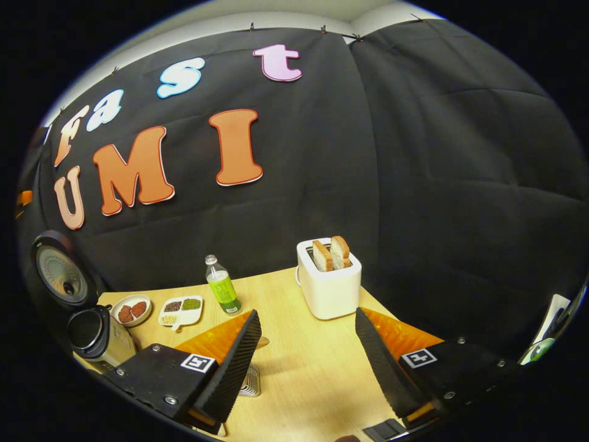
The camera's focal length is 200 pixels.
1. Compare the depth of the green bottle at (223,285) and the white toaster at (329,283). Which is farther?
I think the green bottle.
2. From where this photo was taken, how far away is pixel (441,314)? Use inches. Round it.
I'd say 21in.
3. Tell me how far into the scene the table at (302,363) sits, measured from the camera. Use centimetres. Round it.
Somewhere near 30cm.
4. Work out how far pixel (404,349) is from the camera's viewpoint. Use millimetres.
Depth: 69mm.
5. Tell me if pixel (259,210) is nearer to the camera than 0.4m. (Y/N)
N.
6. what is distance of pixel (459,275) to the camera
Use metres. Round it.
It's roughly 0.47m from the lens.
